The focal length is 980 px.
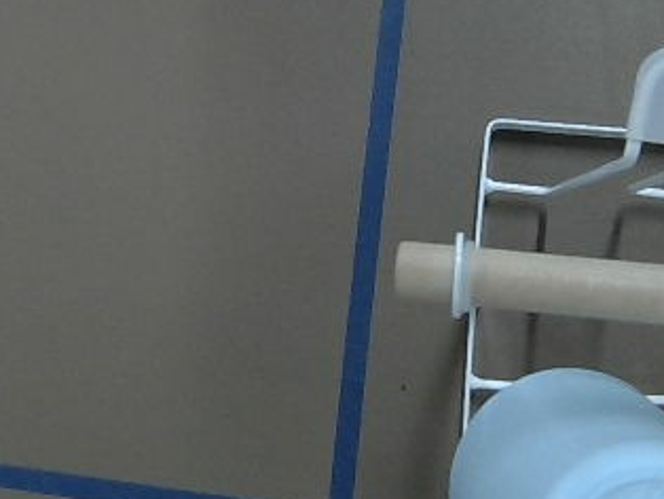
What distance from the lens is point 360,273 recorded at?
0.41m

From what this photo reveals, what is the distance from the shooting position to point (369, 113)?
1.346 ft

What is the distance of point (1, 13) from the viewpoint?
445 mm

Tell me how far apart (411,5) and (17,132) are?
0.606ft

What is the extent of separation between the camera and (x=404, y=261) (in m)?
0.23

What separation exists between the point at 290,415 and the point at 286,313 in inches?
1.63

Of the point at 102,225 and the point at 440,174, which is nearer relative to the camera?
the point at 440,174

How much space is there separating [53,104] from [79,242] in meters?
0.06

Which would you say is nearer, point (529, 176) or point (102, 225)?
point (529, 176)

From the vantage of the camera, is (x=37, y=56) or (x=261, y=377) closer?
(x=261, y=377)

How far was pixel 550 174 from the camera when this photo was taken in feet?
1.29

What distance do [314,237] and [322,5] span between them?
101 millimetres

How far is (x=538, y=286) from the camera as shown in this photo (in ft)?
0.73

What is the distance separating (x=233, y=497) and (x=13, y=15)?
236mm

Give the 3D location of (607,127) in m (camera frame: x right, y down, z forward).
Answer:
(0.110, -0.048, 0.385)

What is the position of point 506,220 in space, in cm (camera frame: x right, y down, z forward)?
(7.1, -1.2, 39.6)

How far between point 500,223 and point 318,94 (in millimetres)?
95

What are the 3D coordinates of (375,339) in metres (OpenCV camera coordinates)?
(0.018, 0.037, 0.404)

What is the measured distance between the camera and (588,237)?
389 mm

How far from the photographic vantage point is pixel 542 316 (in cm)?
39.1

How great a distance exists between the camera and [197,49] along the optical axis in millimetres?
426
